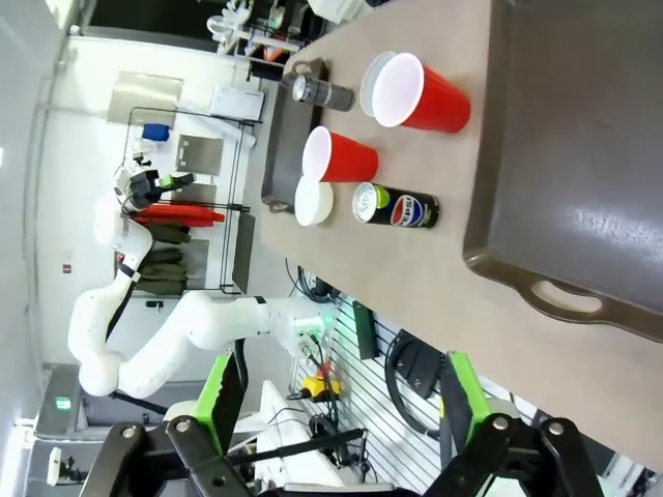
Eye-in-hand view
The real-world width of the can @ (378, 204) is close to 4.7 cm.
